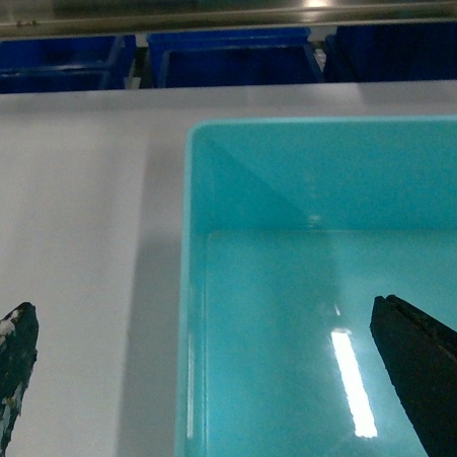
lateral delta fingertips to the turquoise bin
Give it in centimeters.
right: 9.2 centimeters
I need the approach-axis distance from the fingertips to the turquoise bin. Give it in centimeters.
16.7 centimeters
